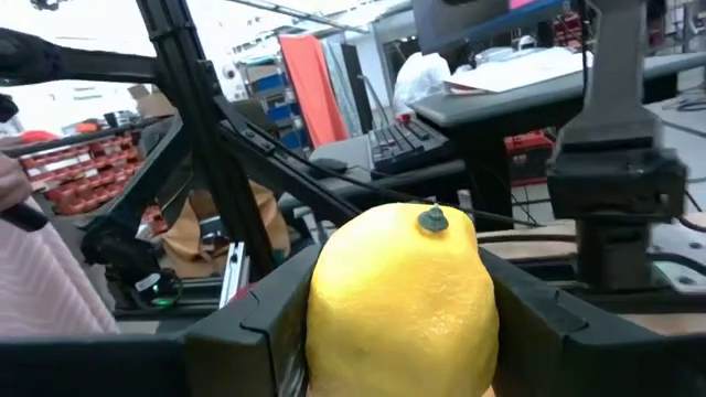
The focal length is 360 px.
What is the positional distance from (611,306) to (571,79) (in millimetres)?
505

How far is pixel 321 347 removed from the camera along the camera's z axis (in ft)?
0.274

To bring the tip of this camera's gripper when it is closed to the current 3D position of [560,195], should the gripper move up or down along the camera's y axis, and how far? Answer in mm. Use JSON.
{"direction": "up", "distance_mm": 23}

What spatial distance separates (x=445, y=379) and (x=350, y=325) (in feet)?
0.082

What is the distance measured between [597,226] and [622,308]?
3.12 inches

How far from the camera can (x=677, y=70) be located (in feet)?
1.980

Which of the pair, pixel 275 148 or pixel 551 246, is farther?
pixel 551 246

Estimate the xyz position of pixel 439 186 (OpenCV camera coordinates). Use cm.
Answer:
(15.9, -2.7, 68.4)

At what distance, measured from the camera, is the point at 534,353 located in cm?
7.1

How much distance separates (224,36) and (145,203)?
4128 millimetres

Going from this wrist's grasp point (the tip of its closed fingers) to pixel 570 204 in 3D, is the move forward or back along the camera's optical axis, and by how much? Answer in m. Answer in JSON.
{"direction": "forward", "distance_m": 0.191}

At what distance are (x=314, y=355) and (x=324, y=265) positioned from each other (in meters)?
0.021

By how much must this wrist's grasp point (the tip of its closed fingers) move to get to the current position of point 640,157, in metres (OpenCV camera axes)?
(0.203, -0.052, 0.156)

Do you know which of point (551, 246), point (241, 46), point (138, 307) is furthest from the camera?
point (241, 46)

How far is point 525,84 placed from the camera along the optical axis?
0.744 meters

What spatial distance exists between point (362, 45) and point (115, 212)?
4628 mm

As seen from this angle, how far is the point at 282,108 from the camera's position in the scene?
15.725ft

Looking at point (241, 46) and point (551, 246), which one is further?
point (241, 46)

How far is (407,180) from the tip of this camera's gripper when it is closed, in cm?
57.1

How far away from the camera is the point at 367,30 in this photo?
4.561 m

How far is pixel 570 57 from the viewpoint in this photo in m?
0.821

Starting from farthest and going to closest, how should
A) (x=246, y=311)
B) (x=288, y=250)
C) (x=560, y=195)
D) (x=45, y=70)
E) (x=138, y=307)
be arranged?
(x=288, y=250) > (x=138, y=307) > (x=45, y=70) > (x=560, y=195) > (x=246, y=311)

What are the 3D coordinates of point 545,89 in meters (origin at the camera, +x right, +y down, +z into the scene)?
(0.343, -0.202, 0.642)

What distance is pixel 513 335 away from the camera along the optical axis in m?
0.078

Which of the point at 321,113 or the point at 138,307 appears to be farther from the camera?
the point at 321,113

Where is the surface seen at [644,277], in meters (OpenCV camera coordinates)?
(0.250, 0.066, 0.305)

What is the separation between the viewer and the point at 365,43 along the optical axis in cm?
460.9
